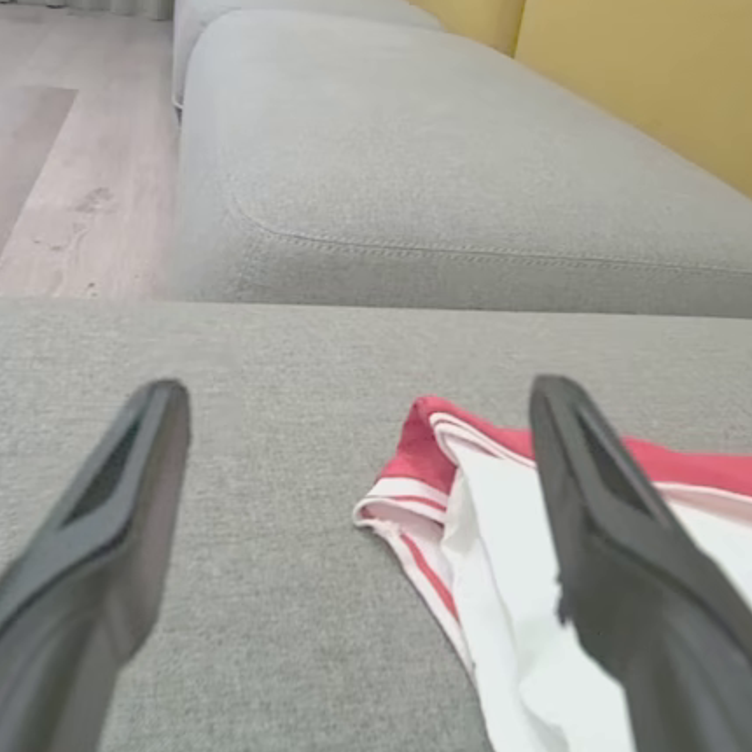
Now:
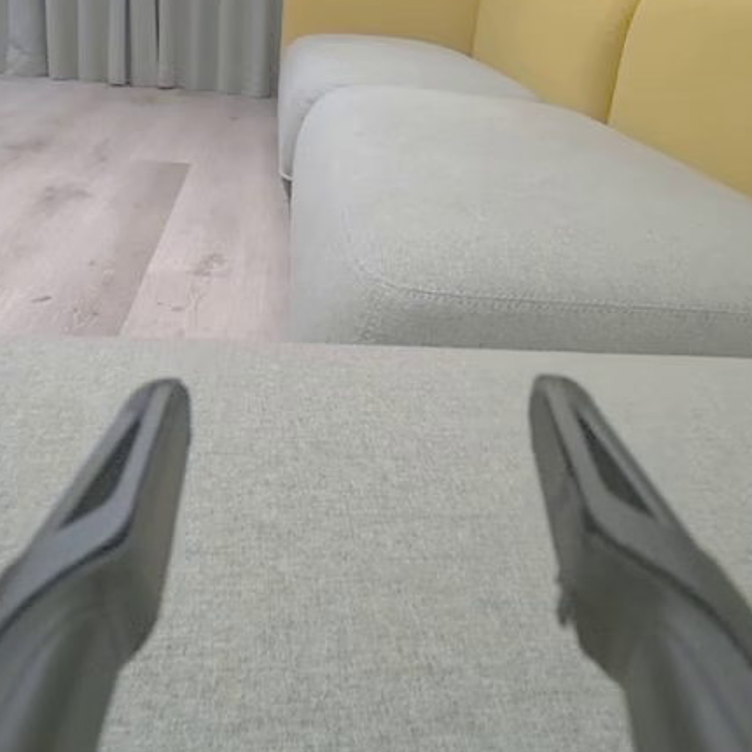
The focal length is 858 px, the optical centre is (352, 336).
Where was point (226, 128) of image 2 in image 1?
[119, 52]
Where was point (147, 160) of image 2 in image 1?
[30, 84]
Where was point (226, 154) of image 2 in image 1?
[118, 80]
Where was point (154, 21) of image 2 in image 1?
out of view
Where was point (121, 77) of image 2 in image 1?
out of view
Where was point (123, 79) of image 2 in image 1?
out of view
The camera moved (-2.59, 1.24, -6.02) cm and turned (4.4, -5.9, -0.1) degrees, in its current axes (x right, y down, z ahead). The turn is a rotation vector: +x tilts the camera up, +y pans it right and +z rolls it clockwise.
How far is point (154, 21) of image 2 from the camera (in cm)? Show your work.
In image 1: out of view, so can't triangulate
Estimated depth ≈ 350.2 cm
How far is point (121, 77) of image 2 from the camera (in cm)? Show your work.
In image 1: out of view, so can't triangulate
Estimated depth ≈ 357.0 cm
